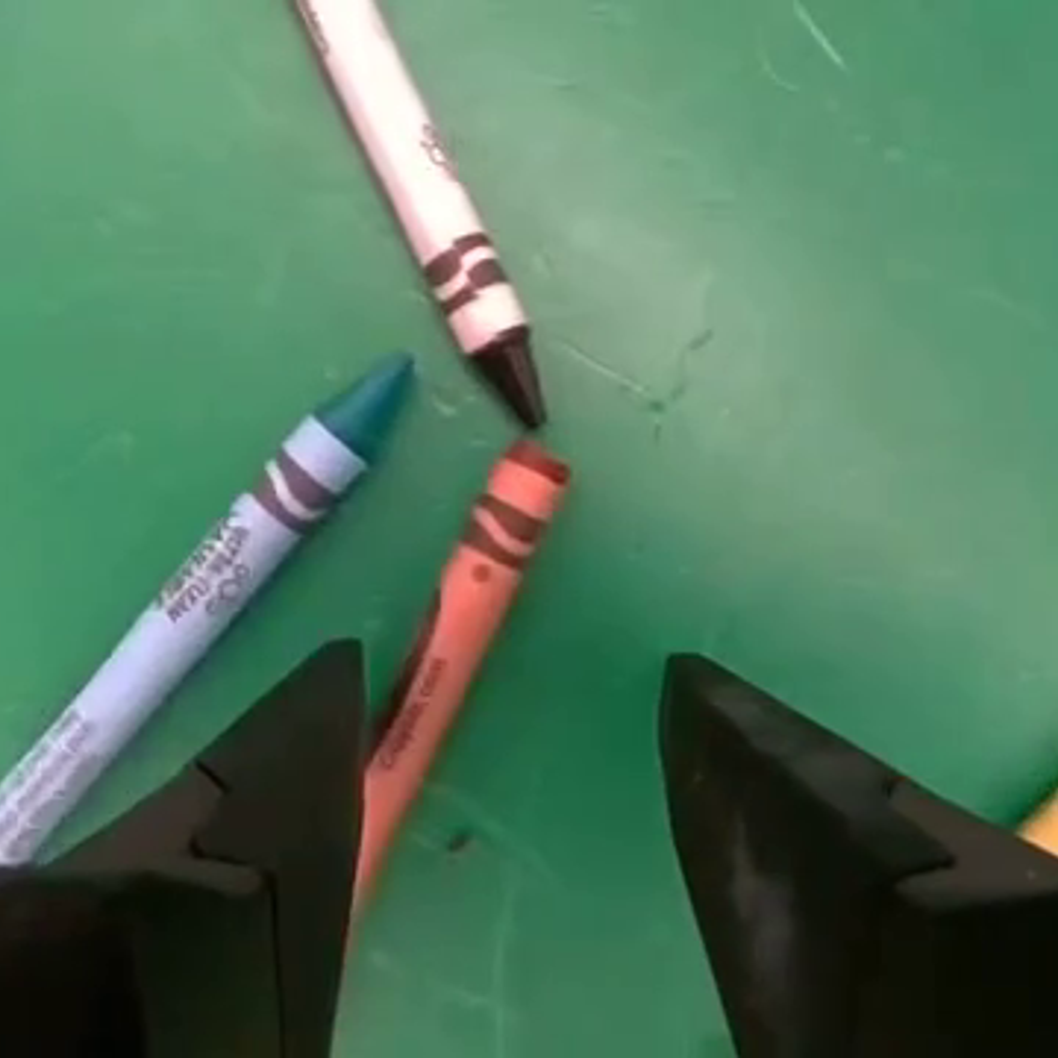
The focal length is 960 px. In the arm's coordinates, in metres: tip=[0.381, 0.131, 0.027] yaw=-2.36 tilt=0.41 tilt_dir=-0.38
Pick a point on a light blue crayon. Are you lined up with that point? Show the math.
Light blue crayon: at (198, 601)
Where the gripper would land: (526, 679)
Offset right in the image ≈ -0.038 m
Offset up in the image ≈ 0.010 m
Image right, in the arm's axes = (cos(yaw), sin(yaw)) = (cos(-2.36), sin(-2.36)) = (-0.710, -0.704)
Image up, in the arm's axes = (-sin(yaw), cos(yaw)) = (0.704, -0.710)
Move = offset right × image right + offset up × image up = -0.038 × (-0.710, -0.704) + 0.010 × (0.704, -0.710) = (0.034, 0.020) m
Goal = tip + move = (0.381, 0.131) + (0.034, 0.020) = (0.415, 0.151) m
Distance to move = √(0.034² + 0.020²) = 0.039 m
Lined up (within 0.02 m)? 0.039 ≥ 0.02, so no
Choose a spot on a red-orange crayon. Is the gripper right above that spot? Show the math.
Red-orange crayon: at (474, 592)
Where the gripper would land: (526, 679)
Offset right in the image ≈ -0.006 m
Offset up in the image ≈ 0.011 m
Image right, in the arm's axes = (cos(yaw), sin(yaw)) = (cos(-2.36), sin(-2.36)) = (-0.710, -0.704)
Image up, in the arm's axes = (-sin(yaw), cos(yaw)) = (0.704, -0.710)
Move = offset right × image right + offset up × image up = -0.006 × (-0.710, -0.704) + 0.011 × (0.704, -0.710) = (0.012, -0.004) m
Goal = tip + move = (0.381, 0.131) + (0.012, -0.004) = (0.393, 0.127) m
Distance to move = √(0.012² + (-0.004)²) = 0.013 m
Lined up (within 0.02 m)? 0.013 < 0.02, so yes
